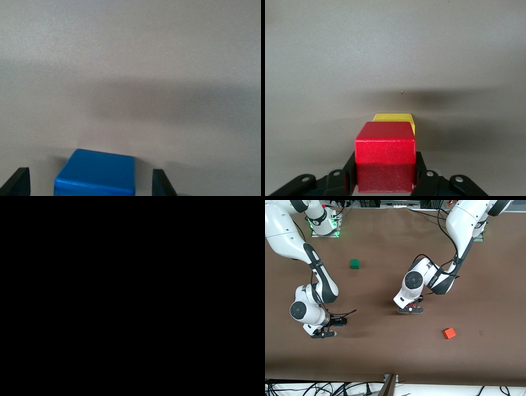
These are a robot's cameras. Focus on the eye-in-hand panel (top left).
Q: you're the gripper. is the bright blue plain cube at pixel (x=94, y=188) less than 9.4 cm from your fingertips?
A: yes
